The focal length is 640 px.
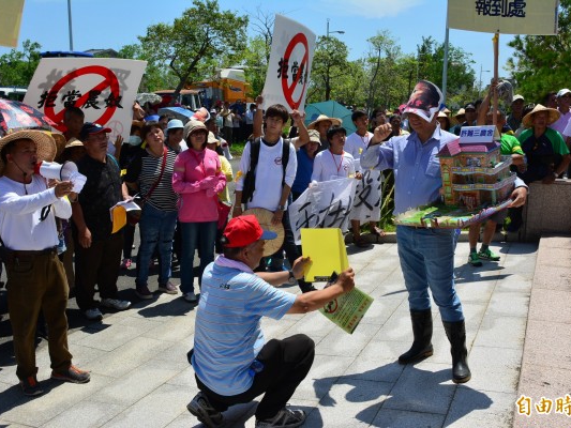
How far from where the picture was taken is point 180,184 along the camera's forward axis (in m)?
6.56

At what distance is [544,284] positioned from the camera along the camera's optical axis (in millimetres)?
6017

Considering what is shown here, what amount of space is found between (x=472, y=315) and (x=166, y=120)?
5.51 m

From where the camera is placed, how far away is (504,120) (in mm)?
7457

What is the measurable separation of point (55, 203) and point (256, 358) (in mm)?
2013

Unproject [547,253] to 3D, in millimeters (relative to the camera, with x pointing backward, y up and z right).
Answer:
(-7278, -448, 3008)

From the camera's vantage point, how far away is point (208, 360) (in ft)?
12.2

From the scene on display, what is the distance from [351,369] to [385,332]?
0.84 m

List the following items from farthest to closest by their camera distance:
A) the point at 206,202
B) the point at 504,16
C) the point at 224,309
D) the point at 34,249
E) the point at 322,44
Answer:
the point at 322,44 > the point at 206,202 > the point at 504,16 > the point at 34,249 > the point at 224,309

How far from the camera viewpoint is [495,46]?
4894 millimetres

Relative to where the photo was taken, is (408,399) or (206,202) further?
(206,202)

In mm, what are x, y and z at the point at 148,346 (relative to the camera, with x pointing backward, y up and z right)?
(-5537, -1148, -1189)

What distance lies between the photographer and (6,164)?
14.5ft

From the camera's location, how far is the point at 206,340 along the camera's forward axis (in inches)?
146

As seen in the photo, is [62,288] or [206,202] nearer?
[62,288]

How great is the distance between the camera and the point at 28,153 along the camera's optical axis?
4.41 meters

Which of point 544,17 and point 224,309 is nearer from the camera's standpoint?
point 224,309

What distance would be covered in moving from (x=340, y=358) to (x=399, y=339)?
602 mm

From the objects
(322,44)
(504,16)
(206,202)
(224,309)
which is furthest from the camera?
(322,44)

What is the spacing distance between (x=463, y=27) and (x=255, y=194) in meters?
2.57

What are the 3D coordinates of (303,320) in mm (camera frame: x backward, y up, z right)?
(-5999, -1004, 172)

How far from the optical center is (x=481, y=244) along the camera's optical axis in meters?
7.96

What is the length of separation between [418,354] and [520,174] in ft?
14.2
